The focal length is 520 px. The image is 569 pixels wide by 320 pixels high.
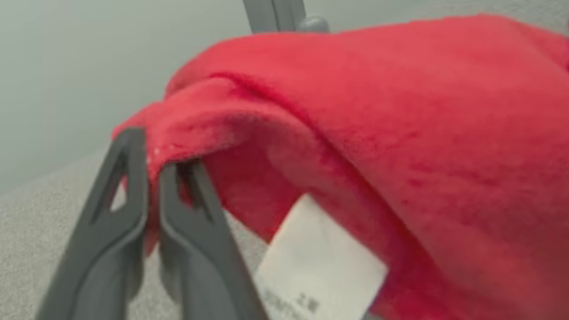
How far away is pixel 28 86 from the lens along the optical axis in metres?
0.58

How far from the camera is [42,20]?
0.54 m

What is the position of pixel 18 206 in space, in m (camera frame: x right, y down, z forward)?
(-0.177, 0.033, 0.325)

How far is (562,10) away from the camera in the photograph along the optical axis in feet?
1.19

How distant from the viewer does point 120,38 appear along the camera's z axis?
0.60 meters

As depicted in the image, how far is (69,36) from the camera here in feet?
1.86

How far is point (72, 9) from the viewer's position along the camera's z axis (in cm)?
55.2

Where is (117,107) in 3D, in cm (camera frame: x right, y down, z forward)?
(-21.0, -6.8, 64.3)

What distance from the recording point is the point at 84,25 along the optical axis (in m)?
0.57

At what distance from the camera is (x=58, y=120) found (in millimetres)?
620

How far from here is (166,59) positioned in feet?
2.08

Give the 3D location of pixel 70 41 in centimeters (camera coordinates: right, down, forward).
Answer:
(-24.8, -14.1, 57.1)
